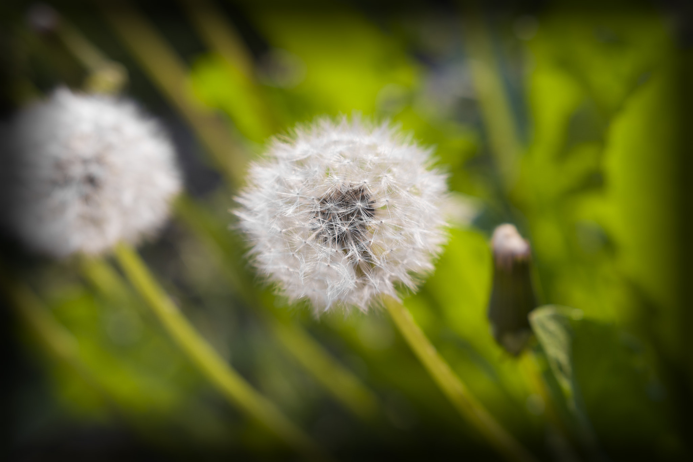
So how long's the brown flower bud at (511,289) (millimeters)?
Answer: 28 mm.
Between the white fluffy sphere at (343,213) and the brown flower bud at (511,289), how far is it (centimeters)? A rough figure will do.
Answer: Best guess: 4 cm.
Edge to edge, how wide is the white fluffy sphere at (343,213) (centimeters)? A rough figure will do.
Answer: Around 4 cm across.
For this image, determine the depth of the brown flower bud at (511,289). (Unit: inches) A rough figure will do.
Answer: Looks like 5 in.
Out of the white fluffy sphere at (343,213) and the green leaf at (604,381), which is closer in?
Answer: That's the white fluffy sphere.
